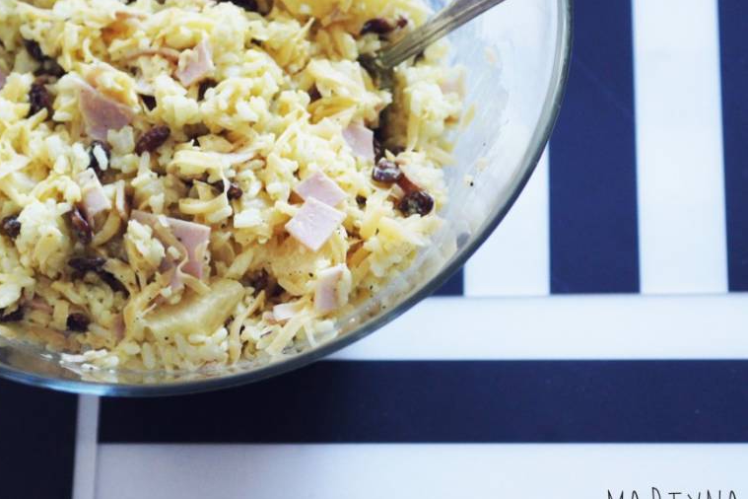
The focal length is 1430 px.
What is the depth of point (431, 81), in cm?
45.1
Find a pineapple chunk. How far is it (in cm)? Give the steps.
Pixel: (197, 311)
Opposite edges: (150, 329), (243, 292)
Apparent span = √((243 - 150)² + (329 - 292)²) = 100 px
Actual span ≈ 3.0 cm
Distance = focal length · actual span / apparent span = 1430 · 3.0 / 100 = 42.9 cm
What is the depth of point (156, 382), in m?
0.418
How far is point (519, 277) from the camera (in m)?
0.508
